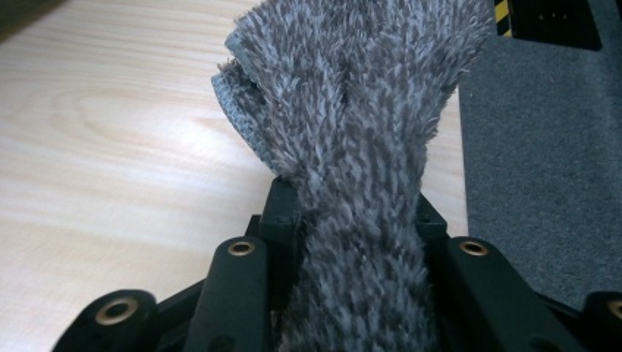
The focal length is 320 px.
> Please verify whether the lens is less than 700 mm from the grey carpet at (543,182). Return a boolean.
false
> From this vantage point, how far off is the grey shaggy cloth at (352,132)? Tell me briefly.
Depth: 81 mm.
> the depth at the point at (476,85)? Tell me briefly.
1035 mm, roughly.
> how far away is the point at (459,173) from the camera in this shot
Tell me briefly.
168 mm.
